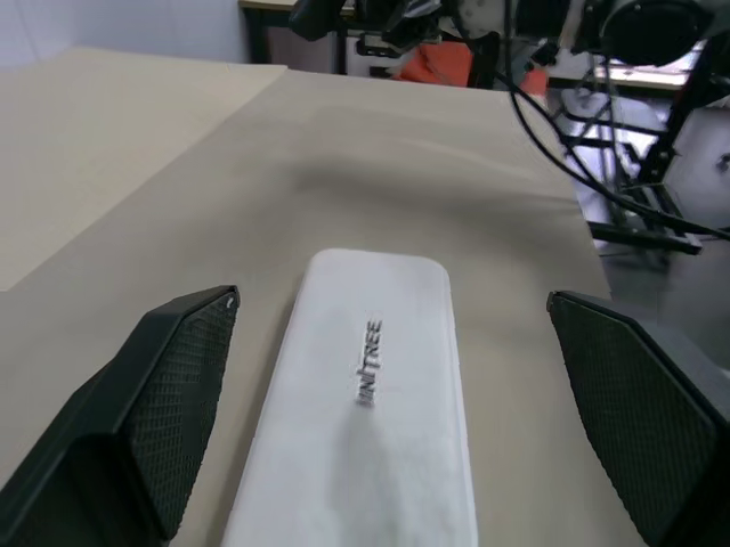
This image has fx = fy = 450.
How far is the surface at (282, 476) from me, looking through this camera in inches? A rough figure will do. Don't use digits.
seven inches
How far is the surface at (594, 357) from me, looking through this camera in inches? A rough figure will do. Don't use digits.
three inches
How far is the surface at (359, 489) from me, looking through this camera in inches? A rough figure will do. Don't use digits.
seven inches
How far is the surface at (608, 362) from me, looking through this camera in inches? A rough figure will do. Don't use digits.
three inches
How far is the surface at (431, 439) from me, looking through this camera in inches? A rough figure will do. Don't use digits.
eight inches
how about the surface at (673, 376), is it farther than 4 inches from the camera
no
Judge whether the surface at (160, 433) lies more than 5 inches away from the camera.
no
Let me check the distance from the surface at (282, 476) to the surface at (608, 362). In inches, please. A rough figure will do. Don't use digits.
six inches
